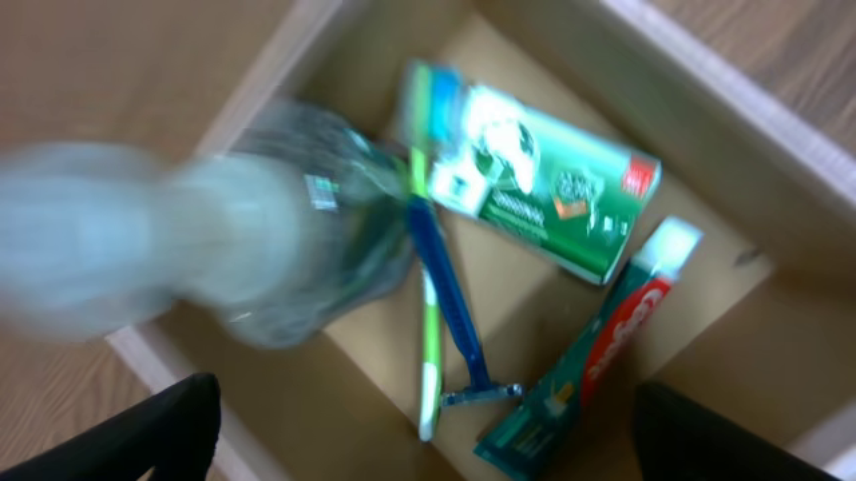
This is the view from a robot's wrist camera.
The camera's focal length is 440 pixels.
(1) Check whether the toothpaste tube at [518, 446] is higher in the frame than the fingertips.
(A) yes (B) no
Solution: B
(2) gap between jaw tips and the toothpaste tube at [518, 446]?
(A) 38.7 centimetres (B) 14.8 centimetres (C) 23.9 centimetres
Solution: B
